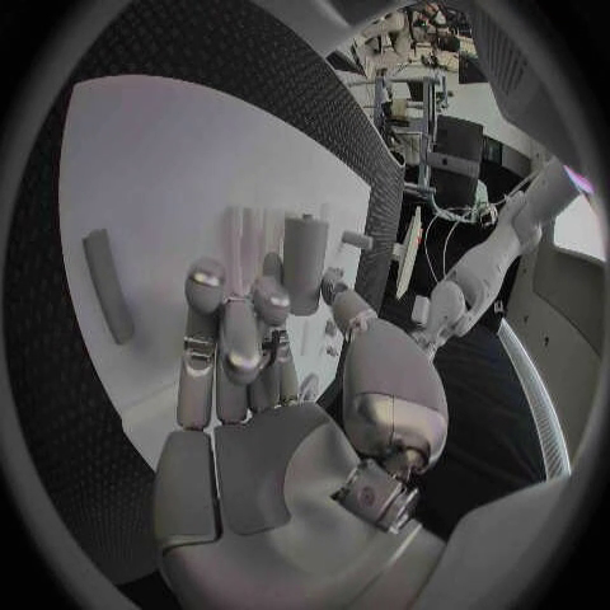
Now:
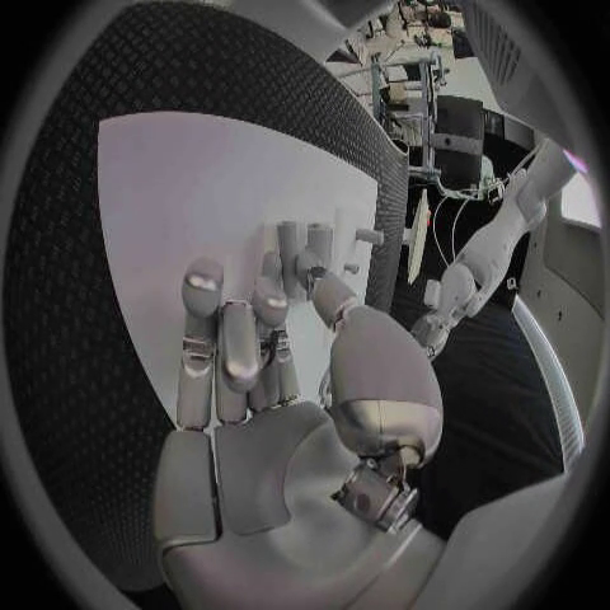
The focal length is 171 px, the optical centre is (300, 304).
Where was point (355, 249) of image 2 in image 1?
[341, 252]
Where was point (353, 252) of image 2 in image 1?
[339, 254]
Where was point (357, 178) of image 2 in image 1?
[349, 178]
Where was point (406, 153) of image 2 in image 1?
[401, 165]
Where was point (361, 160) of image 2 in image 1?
[355, 161]
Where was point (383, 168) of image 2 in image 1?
[377, 174]
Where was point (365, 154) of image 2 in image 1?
[359, 156]
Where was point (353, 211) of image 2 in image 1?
[342, 212]
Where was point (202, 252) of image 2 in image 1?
[160, 229]
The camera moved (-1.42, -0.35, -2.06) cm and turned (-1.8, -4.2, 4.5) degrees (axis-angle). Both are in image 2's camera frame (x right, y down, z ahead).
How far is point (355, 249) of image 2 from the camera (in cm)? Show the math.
Match in image 1: (341, 252)
Lens distortion: too large to triangulate
Estimated depth ≈ 27.0 cm
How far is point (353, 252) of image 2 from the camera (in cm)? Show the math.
Match in image 1: (339, 254)
Lens distortion: too large to triangulate
Estimated depth ≈ 26.6 cm
